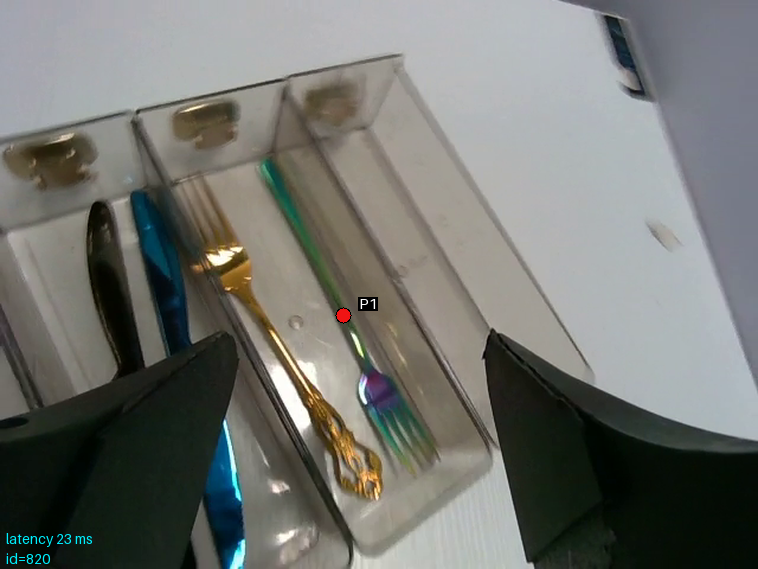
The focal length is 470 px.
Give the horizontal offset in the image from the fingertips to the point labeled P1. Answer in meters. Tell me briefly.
0.016 meters to the left or so.
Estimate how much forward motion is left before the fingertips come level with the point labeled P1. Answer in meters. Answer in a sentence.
I'd say 0.090 meters.
